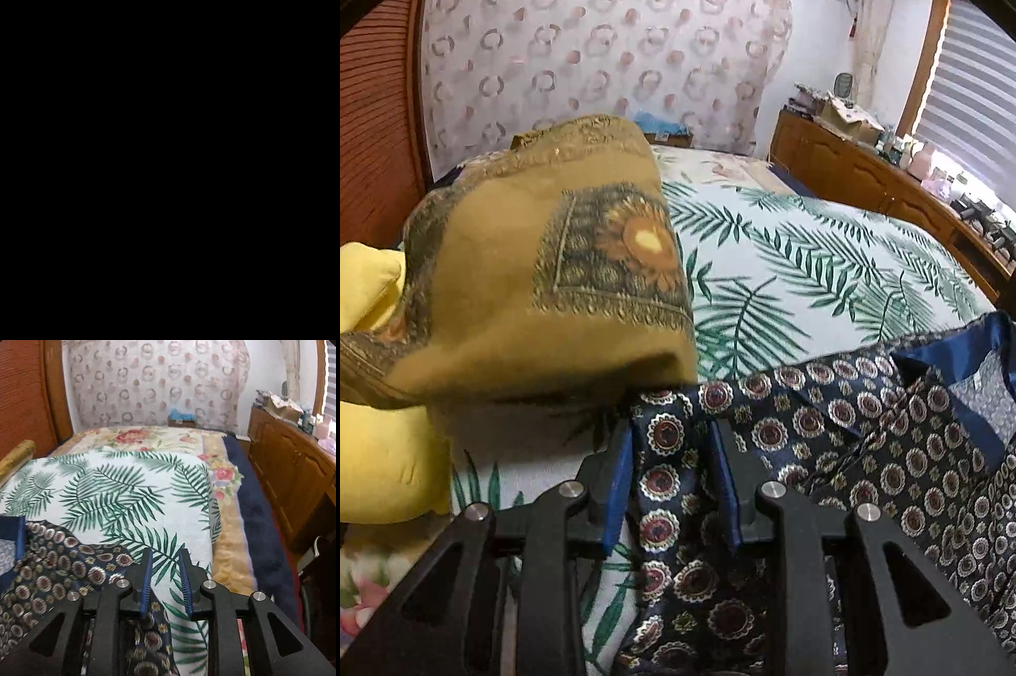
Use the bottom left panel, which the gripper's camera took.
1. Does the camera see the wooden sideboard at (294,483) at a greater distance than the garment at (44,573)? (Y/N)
Y
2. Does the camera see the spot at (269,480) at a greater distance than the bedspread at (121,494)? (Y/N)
Y
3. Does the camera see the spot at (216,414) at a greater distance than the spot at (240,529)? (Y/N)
Y
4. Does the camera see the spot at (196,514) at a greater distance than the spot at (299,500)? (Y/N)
N
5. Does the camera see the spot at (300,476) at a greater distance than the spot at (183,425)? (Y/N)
N
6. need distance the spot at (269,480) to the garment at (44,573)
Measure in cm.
Straight line: 171.1 centimeters.
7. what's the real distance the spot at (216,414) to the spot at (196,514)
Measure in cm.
Somewhere around 201.1 centimeters.
